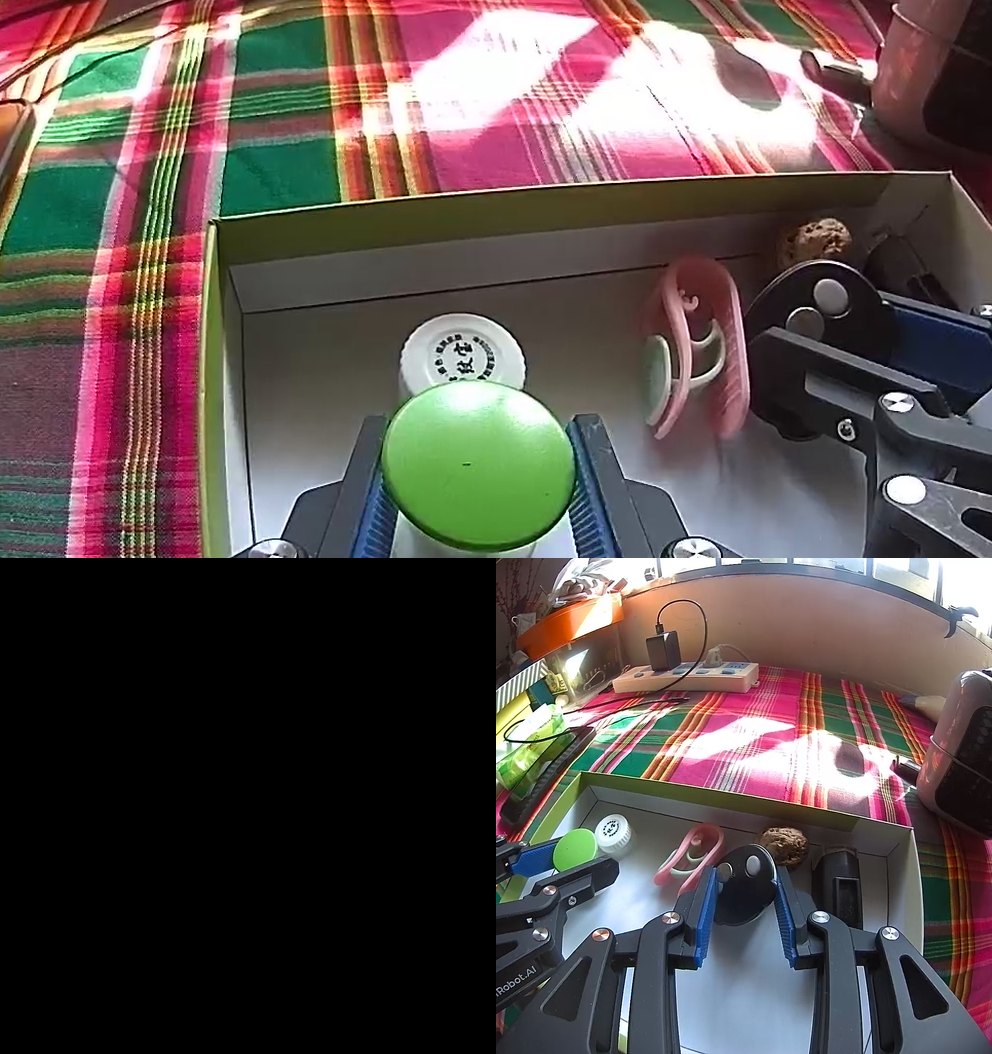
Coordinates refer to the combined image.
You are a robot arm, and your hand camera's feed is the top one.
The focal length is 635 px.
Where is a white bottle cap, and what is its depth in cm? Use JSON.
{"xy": [464, 357], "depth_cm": 13.4}
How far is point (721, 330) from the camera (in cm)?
15.2
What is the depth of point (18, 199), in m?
0.169
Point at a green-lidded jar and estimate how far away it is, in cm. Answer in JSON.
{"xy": [478, 466], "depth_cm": 10.2}
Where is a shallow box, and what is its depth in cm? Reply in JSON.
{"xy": [542, 214], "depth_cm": 15.3}
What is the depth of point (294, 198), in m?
0.182
